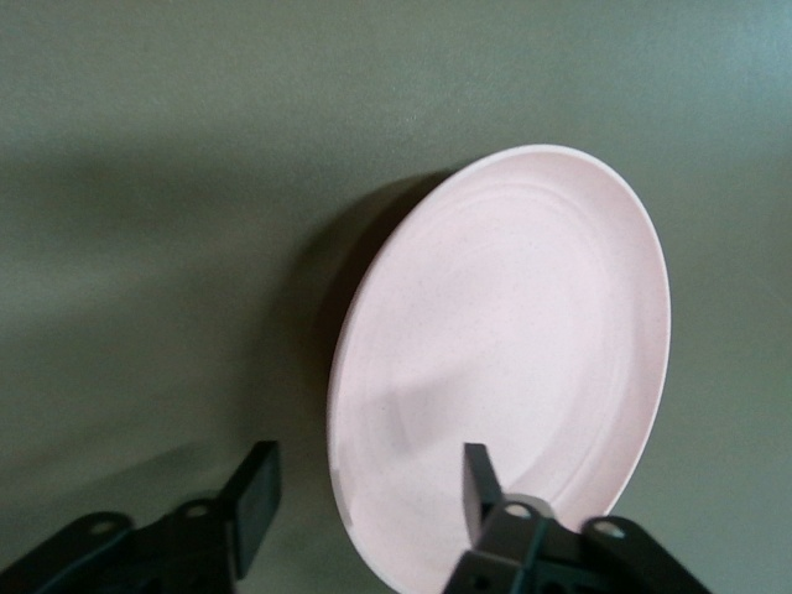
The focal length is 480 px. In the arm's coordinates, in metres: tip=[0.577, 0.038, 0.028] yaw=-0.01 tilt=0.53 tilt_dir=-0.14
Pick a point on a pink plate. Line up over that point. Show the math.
Pink plate: at (507, 327)
Going straight down, the gripper lands at: (351, 465)
Gap right in the picture: about 0.089 m
Gap up in the picture: about 0.039 m
Picture right, in the arm's axes = (cos(yaw), sin(yaw)) = (cos(-0.01), sin(-0.01)) = (1.000, -0.010)
Picture up, in the arm's axes = (-sin(yaw), cos(yaw)) = (0.010, 1.000)
Move = gap right * picture right + gap up * picture up = 0.089 * (1.000, -0.010) + 0.039 * (0.010, 1.000) = (0.089, 0.038) m
Goal = tip + move = (0.577, 0.038) + (0.089, 0.038) = (0.666, 0.076) m
Distance to move = sqrt(0.089^2 + 0.038^2) = 0.097 m
Lined up before the move (within 0.02 m)? 0.097 >= 0.02, so no
